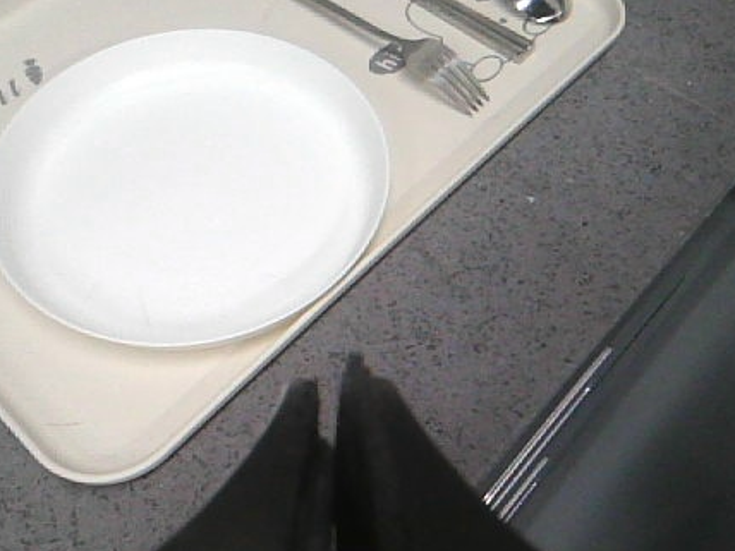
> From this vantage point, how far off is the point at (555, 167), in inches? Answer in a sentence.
In camera coordinates, the point at (555, 167) has a depth of 16.2 inches.
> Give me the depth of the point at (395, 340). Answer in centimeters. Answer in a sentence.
The z-distance from the camera to the point at (395, 340) is 36.1 centimeters.
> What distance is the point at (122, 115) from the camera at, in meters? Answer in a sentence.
The estimated depth of the point at (122, 115) from the camera is 0.420 meters.
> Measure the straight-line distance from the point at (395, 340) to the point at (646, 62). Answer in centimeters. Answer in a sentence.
The distance of the point at (395, 340) from the point at (646, 62) is about 21.6 centimeters.
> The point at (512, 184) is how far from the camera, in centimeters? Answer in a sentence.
The estimated depth of the point at (512, 184) from the camera is 40.6 centimeters.
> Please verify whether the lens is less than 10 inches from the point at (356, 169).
no
